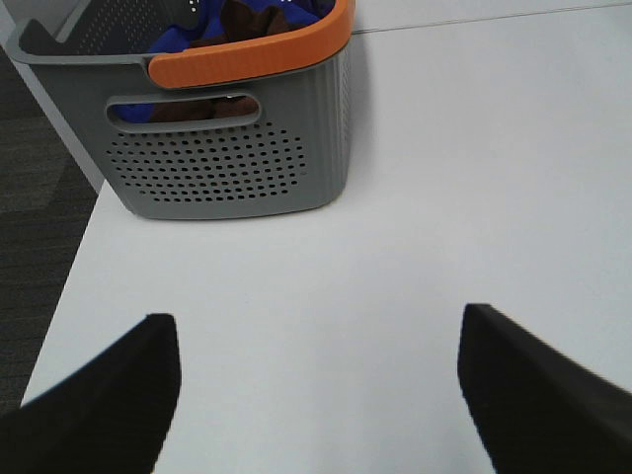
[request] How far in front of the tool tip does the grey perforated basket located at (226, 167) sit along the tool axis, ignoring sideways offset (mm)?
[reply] about 308 millimetres
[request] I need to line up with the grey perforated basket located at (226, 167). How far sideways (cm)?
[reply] 7.1 centimetres to the left
